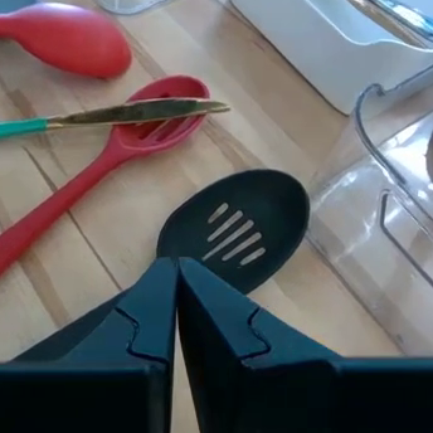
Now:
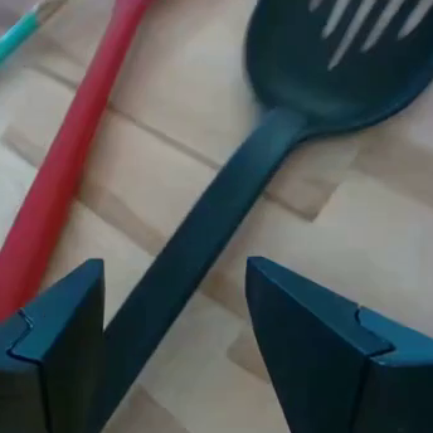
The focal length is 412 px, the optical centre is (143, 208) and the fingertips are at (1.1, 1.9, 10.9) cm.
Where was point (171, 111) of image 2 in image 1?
[105, 235]
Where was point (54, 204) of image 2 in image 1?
[4, 260]
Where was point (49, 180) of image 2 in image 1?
[8, 243]
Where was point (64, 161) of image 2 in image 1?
[24, 235]
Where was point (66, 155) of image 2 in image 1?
[27, 231]
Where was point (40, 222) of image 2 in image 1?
out of view
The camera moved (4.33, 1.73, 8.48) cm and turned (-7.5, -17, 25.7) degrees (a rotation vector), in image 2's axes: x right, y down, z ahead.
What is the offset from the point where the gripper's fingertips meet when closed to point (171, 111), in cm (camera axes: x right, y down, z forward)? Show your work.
Match in image 1: (105, 235)
Lens distortion: small
With the camera's turn undone = (105, 235) rotated by (7.5, 17, -25.7) degrees = (228, 169)
Parallax in y = 169 - 111 = 58 px
Pixels from centre = 169 - 208 = -39 px
Depth = (focal length * move down - pixels from centre * move ahead) / parallax = (412 * 1.73 - (-39) * 8.48) / 58 = (712.76 - (-330.72)) / 58 = 1043.48 / 58 = 18.0 cm
Right of the camera = (x - centre x) * depth / focal length = (171 - 143) * 18.0 / 412 = 1.2 cm
Down from the camera = (y - centre y) * depth / focal length = (111 - 208) * 18.0 / 412 = -4.2 cm
Offset = (right, down, depth) - fingertips = (1.2, -4.2, 18.0) - (1.1, 1.9, 10.9) = (0.1, -6.1, 7.1) cm
Would the fingertips close on that exact spot? no
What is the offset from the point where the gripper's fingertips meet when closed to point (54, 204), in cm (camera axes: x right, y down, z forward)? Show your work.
Match in image 1: (4, 260)
Lens distortion: small
With the camera's turn undone = (4, 260) rotated by (7.5, 17, -25.7) degrees = (151, 232)
Parallax in x = 151 - 54 = 97 px
Pixels from centre = 151 - 143 = 8 px
Depth = (focal length * move right - pixels from centre * move ahead) / parallax = (412 * 4.33 - 8 * 8.48) / 97 = (1783.96 - 67.84) / 97 = 1716.12 / 97 = 17.7 cm
Right of the camera = (x - centre x) * depth / focal length = (54 - 143) * 17.7 / 412 = -3.8 cm
Down from the camera = (y - centre y) * depth / focal length = (204 - 208) * 17.7 / 412 = -0.2 cm
Offset = (right, down, depth) - fingertips = (-3.8, -0.2, 17.7) - (1.1, 1.9, 10.9) = (-4.9, -2.1, 6.8) cm
Would the fingertips close on that exact spot? no
